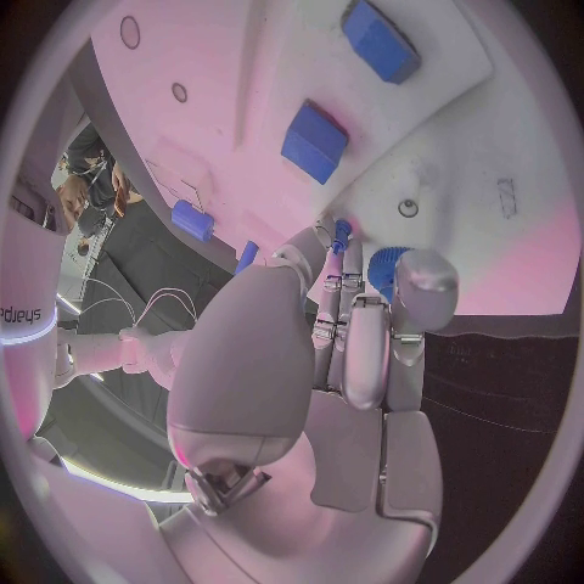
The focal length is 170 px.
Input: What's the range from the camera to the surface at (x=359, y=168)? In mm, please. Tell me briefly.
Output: The depth of the surface at (x=359, y=168) is 65 mm.
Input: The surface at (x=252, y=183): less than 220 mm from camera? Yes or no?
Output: Yes.
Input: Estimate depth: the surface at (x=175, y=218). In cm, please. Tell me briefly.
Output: Measured from the camera, the surface at (x=175, y=218) is 20.3 cm away.
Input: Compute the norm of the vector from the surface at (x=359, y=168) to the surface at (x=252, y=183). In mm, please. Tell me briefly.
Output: Measured point to point, the surface at (x=359, y=168) and the surface at (x=252, y=183) are 82 mm apart.
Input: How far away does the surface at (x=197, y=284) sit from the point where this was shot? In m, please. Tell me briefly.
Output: The surface at (x=197, y=284) sits 1.276 m from the camera.
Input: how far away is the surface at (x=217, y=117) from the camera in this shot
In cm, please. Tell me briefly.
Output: The estimated depth of the surface at (x=217, y=117) from the camera is 6.8 cm.
